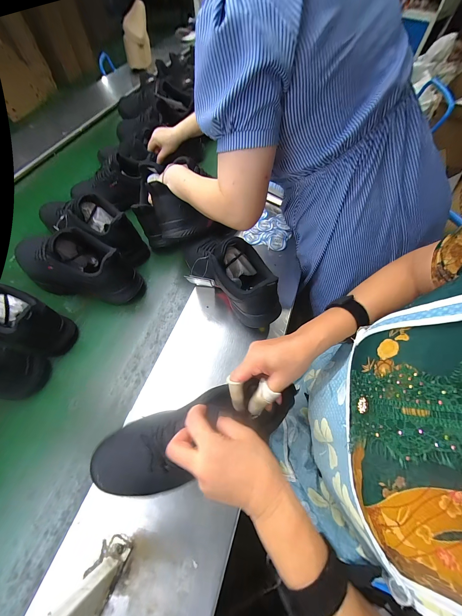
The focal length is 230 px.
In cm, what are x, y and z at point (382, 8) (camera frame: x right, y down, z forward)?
(20.5, -40.6, 31.1)

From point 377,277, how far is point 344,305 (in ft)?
0.22

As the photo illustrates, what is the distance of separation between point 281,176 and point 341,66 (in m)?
0.16

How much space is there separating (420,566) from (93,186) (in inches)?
34.32

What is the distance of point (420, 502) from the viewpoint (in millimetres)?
142

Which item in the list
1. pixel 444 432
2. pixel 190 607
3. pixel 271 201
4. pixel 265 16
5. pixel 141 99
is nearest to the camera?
pixel 444 432

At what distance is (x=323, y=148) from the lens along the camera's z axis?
36.7cm

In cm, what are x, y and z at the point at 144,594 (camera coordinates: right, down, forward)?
(-11.9, 39.4, 31.5)

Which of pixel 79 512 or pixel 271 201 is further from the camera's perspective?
pixel 271 201

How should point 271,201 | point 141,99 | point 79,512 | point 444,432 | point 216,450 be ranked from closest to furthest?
1. point 444,432
2. point 216,450
3. point 79,512
4. point 271,201
5. point 141,99

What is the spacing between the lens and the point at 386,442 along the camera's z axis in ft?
0.55

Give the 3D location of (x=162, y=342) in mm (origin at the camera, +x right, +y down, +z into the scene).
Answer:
(-152, 76, 512)

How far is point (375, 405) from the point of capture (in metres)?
0.19

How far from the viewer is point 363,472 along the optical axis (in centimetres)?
17.8

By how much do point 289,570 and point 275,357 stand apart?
18.6 cm

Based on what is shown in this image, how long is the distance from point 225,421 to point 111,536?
0.28 m

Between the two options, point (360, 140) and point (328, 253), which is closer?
point (360, 140)

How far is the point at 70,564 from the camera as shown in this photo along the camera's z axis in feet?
1.07

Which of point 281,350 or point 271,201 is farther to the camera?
point 271,201

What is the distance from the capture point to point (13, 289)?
0.46 metres

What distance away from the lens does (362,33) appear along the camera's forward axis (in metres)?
0.30

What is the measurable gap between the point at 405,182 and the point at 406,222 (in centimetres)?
7.9

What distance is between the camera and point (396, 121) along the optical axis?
0.38m
